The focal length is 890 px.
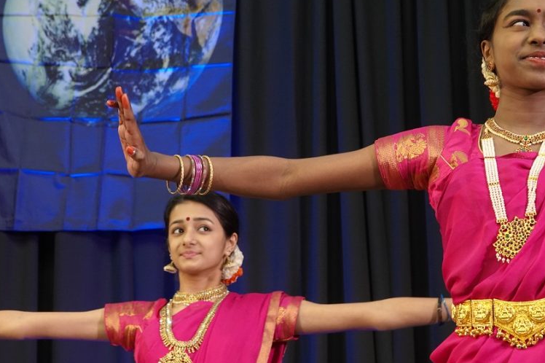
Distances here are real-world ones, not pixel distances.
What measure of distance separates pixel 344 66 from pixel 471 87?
21.4 inches

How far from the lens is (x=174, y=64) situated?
3987 mm

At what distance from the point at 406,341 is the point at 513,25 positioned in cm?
224

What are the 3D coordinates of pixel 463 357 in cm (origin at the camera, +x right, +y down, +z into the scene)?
(32, 29, 149)

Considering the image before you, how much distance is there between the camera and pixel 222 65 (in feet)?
12.9

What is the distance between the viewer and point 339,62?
3.86m

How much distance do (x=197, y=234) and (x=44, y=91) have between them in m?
1.51

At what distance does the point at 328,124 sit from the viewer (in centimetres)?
397

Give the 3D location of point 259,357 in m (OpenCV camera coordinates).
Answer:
(-0.04, 0.53, 2.71)

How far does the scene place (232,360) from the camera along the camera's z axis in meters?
2.69

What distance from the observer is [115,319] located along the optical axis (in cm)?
288

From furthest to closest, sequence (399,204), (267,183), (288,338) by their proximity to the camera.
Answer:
(399,204) > (288,338) > (267,183)

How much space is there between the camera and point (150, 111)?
3.98 m

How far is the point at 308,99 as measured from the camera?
3.99m

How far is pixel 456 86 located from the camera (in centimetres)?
388

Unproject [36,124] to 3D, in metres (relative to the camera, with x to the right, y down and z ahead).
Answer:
(-1.08, -0.26, 4.04)

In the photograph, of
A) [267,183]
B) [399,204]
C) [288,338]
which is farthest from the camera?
[399,204]

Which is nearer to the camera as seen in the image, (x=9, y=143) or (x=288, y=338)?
(x=288, y=338)

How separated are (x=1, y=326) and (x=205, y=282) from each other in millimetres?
679

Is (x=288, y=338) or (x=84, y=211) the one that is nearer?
(x=288, y=338)

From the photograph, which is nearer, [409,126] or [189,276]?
[189,276]

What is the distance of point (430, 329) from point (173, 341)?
1351 mm

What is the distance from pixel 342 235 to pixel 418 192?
1.25 ft
